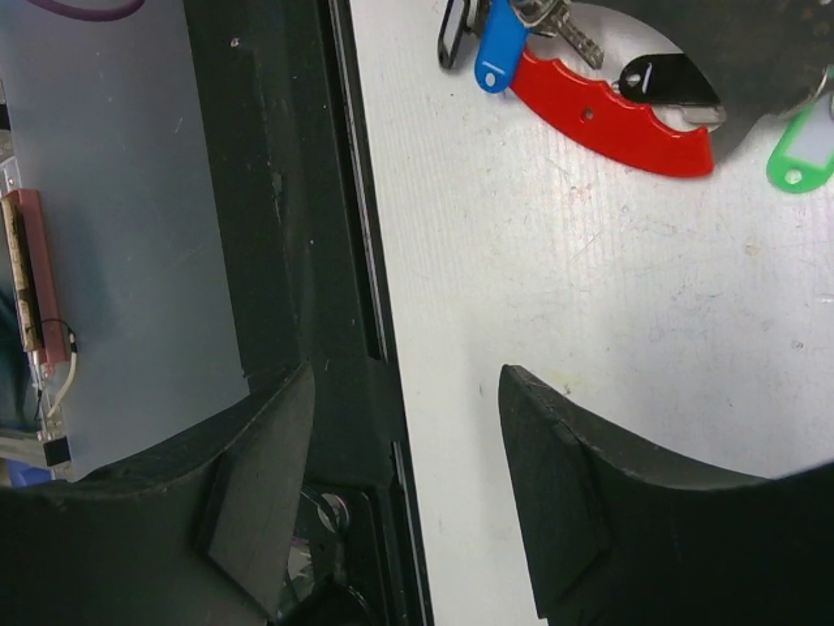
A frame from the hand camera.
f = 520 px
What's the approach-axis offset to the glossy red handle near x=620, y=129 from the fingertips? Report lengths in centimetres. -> Approx. 12.8 centimetres
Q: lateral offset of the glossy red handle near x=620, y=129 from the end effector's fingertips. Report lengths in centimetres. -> 9.6 centimetres right
